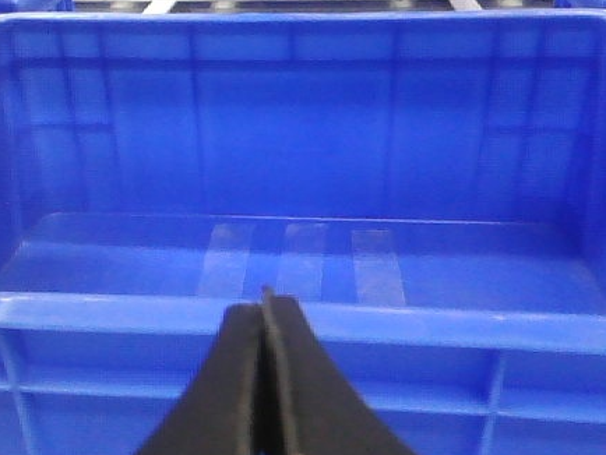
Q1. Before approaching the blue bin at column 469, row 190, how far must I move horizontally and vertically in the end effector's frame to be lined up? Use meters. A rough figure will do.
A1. Move 0.16 meters to the right and 0.12 meters down.

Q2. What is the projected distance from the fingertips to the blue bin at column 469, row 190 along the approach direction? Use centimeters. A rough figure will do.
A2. About 37 centimeters.

